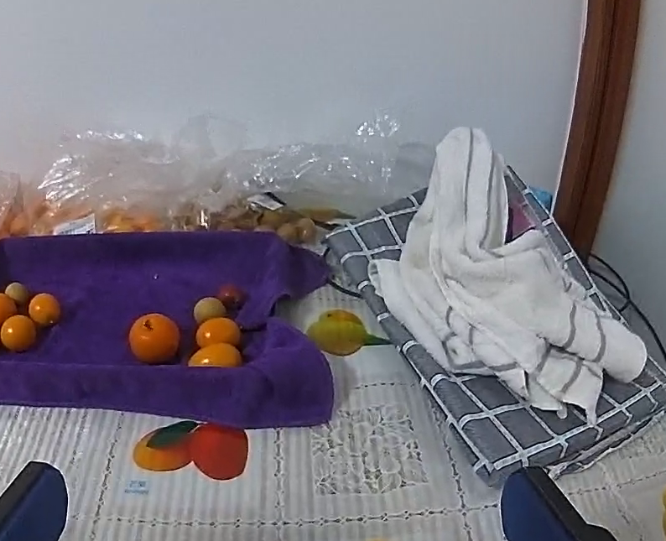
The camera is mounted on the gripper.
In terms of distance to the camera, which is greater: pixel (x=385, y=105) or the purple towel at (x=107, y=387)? pixel (x=385, y=105)
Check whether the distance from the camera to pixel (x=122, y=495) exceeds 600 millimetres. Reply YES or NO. NO
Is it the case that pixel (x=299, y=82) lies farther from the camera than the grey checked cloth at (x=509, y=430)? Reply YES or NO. YES
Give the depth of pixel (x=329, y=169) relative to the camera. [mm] 522 millimetres
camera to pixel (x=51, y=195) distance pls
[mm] 532 millimetres
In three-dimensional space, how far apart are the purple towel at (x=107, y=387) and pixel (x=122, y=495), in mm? 88 millimetres
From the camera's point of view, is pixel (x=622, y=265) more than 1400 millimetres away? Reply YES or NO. NO
